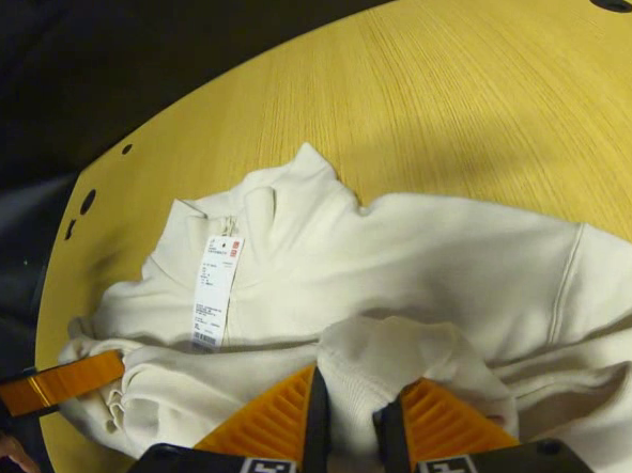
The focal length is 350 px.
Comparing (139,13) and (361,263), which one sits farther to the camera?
(139,13)

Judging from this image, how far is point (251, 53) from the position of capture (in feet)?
1.393

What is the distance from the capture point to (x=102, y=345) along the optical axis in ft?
0.800

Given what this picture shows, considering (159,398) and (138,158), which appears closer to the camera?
(159,398)

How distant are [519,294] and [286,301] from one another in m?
0.144

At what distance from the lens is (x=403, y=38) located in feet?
0.971

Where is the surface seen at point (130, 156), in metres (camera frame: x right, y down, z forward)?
(-0.304, -0.142, 0.486)

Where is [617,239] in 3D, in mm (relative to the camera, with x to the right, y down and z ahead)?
(157, 4, 128)

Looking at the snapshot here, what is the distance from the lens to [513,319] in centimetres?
14.5

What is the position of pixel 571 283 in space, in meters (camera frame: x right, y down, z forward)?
(0.122, 0.028, 0.131)

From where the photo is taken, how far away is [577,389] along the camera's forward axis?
0.107m

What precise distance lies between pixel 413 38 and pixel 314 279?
0.290m

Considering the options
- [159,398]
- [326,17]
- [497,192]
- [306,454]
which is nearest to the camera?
[306,454]

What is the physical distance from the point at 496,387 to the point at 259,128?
324mm

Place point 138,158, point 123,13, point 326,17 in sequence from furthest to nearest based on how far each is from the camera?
point 138,158, point 326,17, point 123,13

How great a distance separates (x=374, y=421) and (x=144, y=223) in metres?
0.355

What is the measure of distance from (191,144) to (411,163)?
0.927 ft

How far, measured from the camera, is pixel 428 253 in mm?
186

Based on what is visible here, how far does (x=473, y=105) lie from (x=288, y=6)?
0.300 m

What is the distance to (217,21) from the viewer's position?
0.356 m

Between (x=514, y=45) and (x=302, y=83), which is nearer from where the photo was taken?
(x=514, y=45)

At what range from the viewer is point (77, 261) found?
1.451 feet

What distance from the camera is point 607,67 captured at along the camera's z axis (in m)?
0.173
